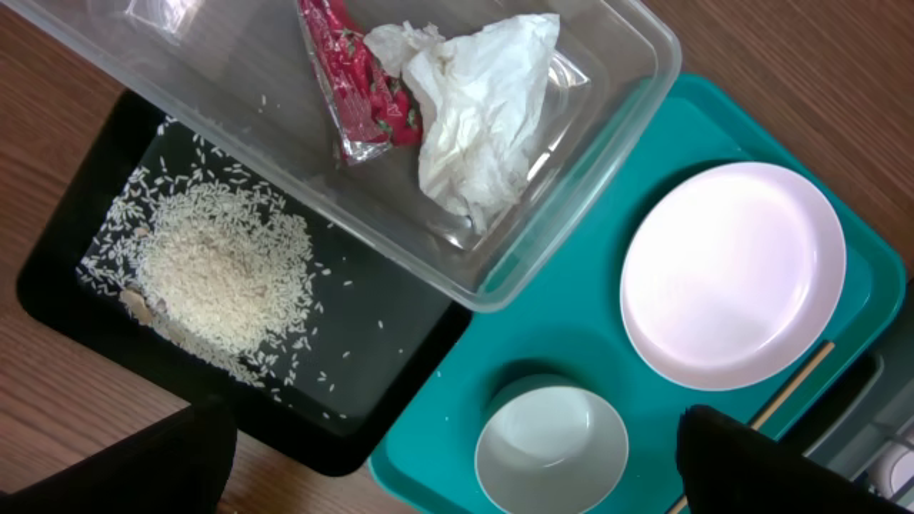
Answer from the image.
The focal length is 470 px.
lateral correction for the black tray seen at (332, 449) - Left 10.5 cm.
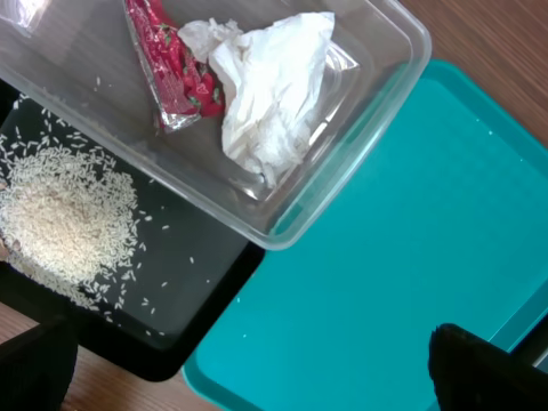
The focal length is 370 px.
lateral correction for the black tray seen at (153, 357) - Left 10.5 cm.
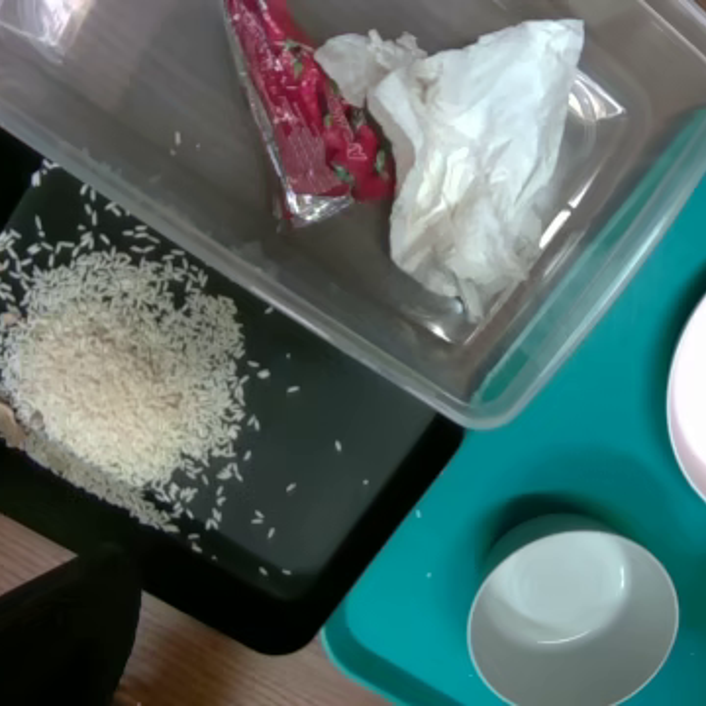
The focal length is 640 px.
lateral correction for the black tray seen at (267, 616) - Left 10.7 cm.
